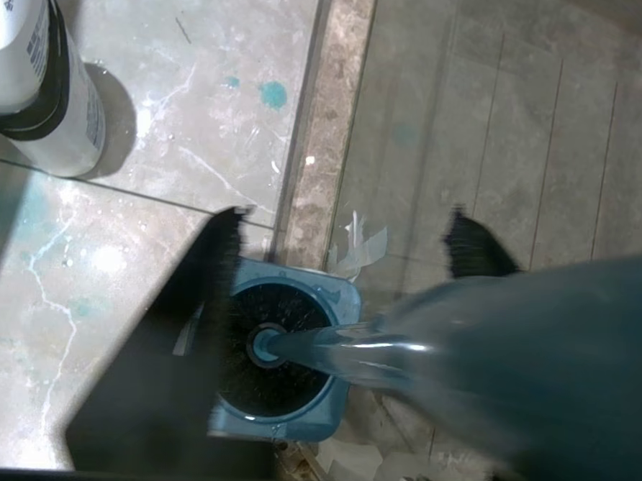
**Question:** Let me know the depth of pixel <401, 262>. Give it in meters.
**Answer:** 0.447 meters

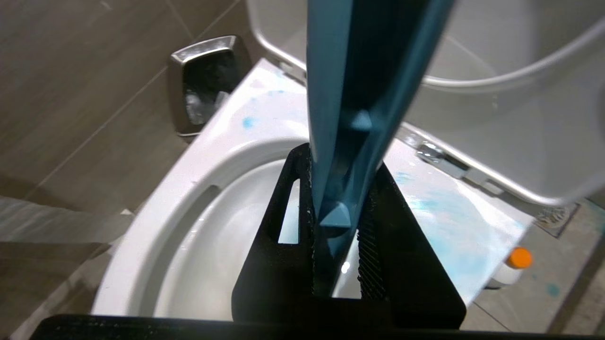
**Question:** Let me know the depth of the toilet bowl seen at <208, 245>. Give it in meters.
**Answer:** 0.475 meters

